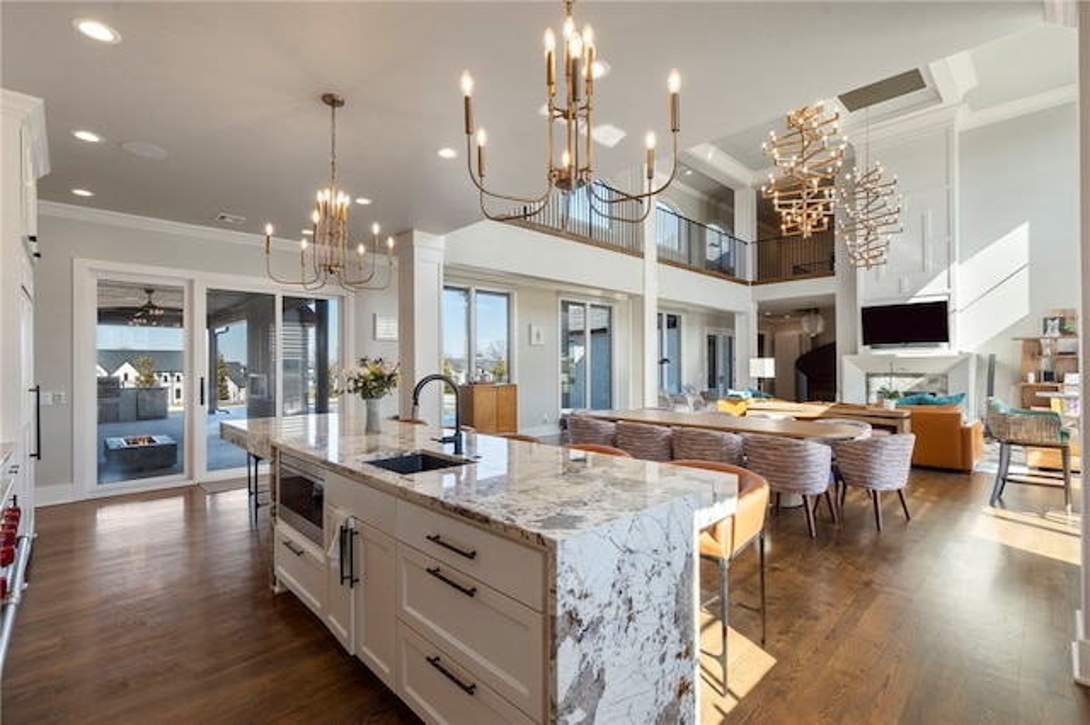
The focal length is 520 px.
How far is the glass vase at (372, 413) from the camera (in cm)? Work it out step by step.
Opposite edges: (372, 397), (372, 433)
Actual size ≈ 21.0 cm
Apparent size = 433 - 397 = 36 px
Distance from the camera = focal length × actual size / apparent size = 520 × 21.0 / 36 = 303.3 cm
